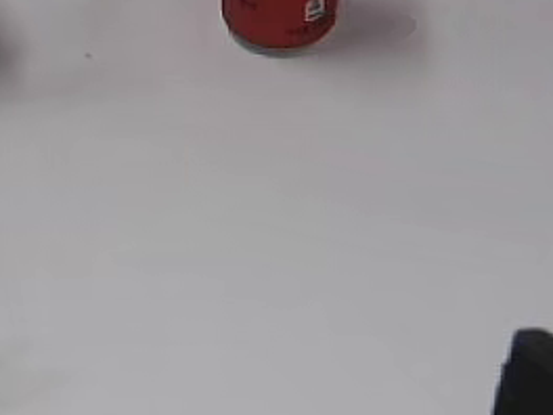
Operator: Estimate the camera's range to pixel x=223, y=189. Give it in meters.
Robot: Somewhere near 0.430 m.
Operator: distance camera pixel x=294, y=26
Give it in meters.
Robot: The depth is 0.466 m.
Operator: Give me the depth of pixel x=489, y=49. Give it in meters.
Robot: Maybe 0.489 m.
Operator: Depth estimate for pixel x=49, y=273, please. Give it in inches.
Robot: It's 15.8 in away.
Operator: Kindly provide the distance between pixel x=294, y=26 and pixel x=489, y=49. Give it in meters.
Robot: ~0.095 m
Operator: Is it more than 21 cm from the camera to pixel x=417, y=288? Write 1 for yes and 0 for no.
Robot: 1
